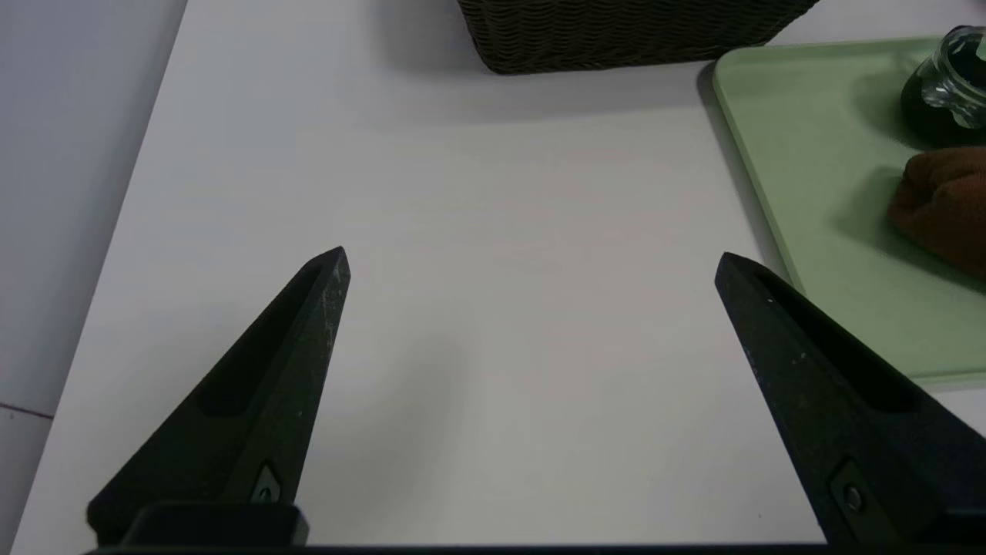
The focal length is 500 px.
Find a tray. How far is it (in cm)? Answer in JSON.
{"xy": [826, 143], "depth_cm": 34.4}
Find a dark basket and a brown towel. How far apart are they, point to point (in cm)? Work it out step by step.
Dark basket: at (535, 35), depth ≈ 33.7 cm
Brown towel: at (936, 210), depth ≈ 26.8 cm
Difference in the image plane ≈ 24.9 cm
Depth difference = 33.7 - 26.8 = 6.9 cm
Distance = √(difference in the image plane² + depth difference²) = √(24.9² + 6.9²) = 25.8 cm
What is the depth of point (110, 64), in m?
0.353
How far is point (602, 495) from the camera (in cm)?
24.6
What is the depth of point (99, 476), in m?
0.251
